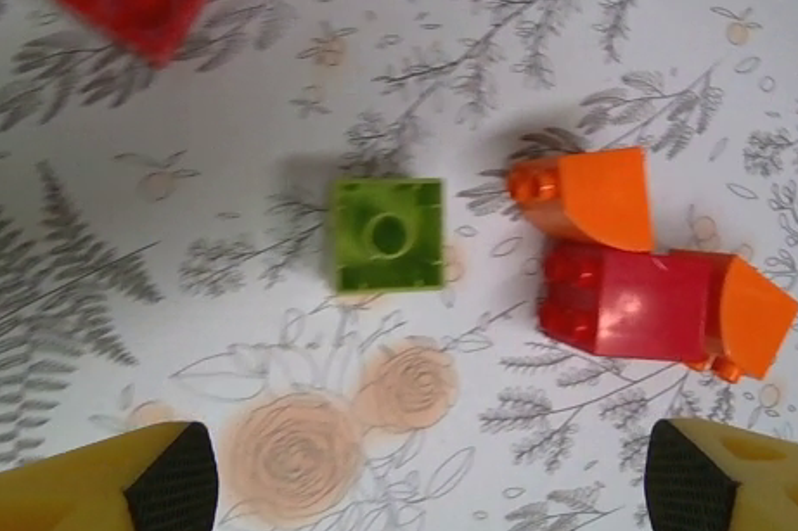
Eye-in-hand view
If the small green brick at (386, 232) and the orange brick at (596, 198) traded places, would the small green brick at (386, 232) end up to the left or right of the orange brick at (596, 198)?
right
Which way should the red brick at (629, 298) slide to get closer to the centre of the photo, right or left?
left
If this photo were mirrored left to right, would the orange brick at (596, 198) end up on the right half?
no
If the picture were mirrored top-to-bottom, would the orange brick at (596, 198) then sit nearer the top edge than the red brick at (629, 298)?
no
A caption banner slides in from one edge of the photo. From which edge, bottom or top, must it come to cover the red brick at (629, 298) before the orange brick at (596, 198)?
bottom
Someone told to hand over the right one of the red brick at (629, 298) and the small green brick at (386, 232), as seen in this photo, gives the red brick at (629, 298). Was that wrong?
no
